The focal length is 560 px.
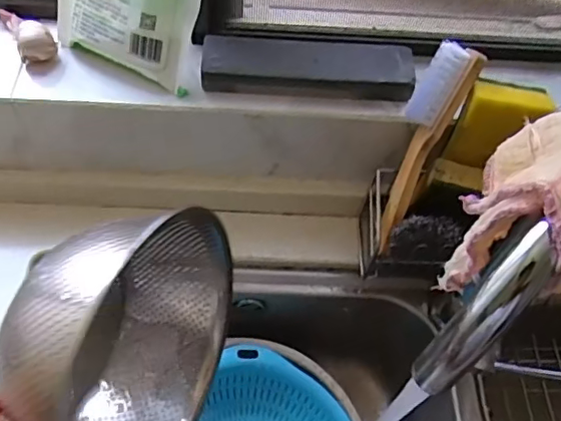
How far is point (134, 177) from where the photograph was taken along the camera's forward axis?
0.584m

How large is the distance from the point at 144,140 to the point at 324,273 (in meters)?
0.233

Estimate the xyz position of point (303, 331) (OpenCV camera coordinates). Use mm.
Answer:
(38, 207, 955)

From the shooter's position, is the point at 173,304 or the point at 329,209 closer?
the point at 173,304

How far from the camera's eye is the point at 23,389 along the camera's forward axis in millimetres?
334

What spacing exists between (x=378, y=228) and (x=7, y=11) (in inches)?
15.95

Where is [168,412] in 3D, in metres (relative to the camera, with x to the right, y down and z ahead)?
(-0.099, 0.179, 0.491)

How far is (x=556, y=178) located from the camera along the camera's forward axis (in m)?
0.258

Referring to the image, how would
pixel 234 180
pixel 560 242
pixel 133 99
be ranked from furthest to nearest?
pixel 234 180, pixel 133 99, pixel 560 242

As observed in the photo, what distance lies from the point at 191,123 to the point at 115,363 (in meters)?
0.228

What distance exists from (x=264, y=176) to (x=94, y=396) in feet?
0.861

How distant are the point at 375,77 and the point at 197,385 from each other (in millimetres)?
323

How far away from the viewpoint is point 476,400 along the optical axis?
0.543 meters

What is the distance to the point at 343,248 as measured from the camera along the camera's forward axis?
0.600m

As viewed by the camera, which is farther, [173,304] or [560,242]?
[173,304]

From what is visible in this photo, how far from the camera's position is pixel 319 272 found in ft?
1.975

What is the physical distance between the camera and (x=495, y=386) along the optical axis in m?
0.610

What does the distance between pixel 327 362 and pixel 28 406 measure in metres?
0.669

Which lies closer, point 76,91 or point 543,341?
point 76,91

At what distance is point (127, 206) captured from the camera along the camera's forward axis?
0.599 metres

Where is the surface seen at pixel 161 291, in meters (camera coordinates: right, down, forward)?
(-0.109, 0.074, 0.510)

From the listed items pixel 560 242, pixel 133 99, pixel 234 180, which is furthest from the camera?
pixel 234 180

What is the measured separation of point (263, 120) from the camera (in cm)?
51.0
